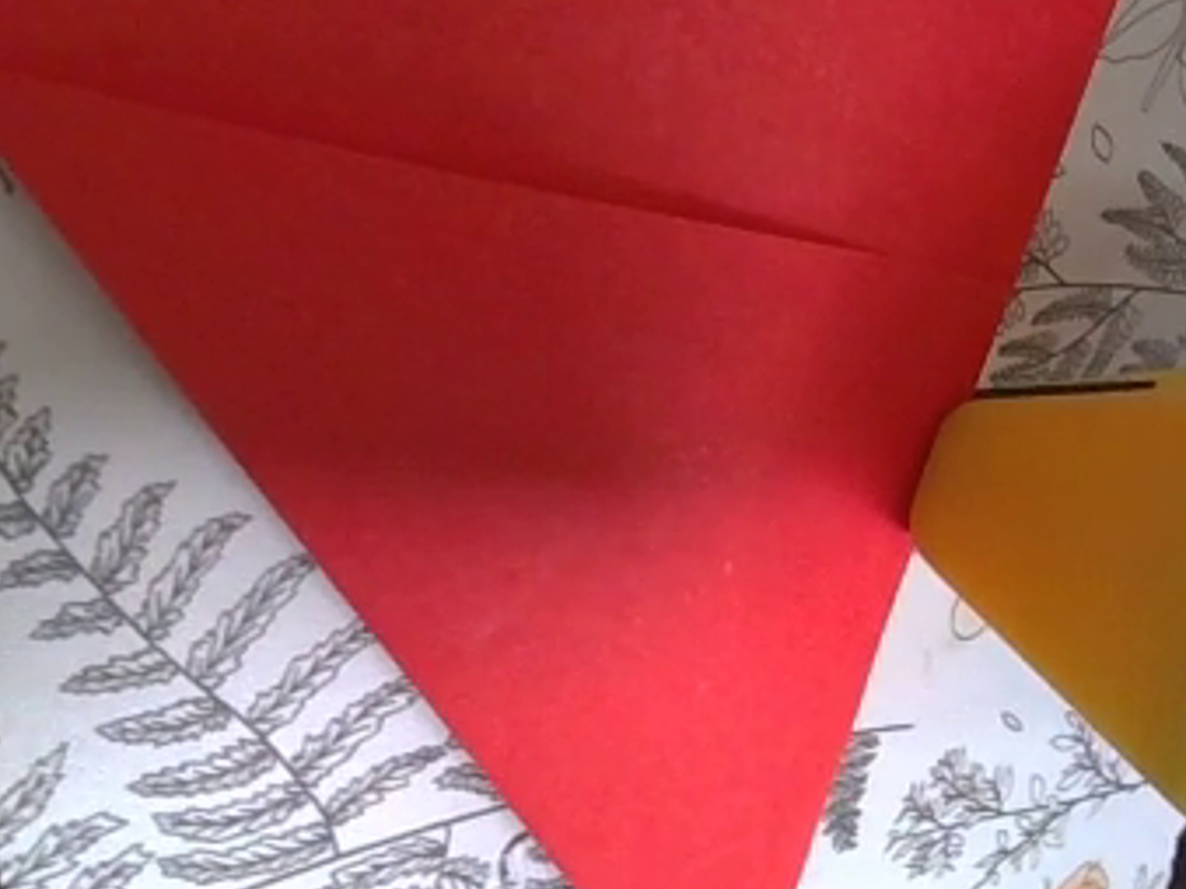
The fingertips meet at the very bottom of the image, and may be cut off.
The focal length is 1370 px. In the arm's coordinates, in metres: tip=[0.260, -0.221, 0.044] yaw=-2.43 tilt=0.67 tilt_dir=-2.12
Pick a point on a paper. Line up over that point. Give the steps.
Paper: pixel (547, 68)
Spot straight below the gripper: (364, 711)
Offset right in the picture ~ 0.017 m
Offset up in the picture ~ 0.053 m
Picture right, in the arm's axes = (cos(yaw), sin(yaw)) = (cos(-2.43), sin(-2.43)) = (-0.757, -0.653)
Picture up, in the arm's axes = (-sin(yaw), cos(yaw)) = (0.653, -0.757)
Move = offset right * picture right + offset up * picture up = 0.017 * (-0.757, -0.653) + 0.053 * (0.653, -0.757) = (0.022, -0.051) m
Target = tip + move = (0.260, -0.221) + (0.022, -0.051) = (0.282, -0.272) m
Distance to move = sqrt(0.022**2 + (-0.051)**2) = 0.056 m
Lined up already (within 0.02 m)? 0.056 >= 0.02, so no
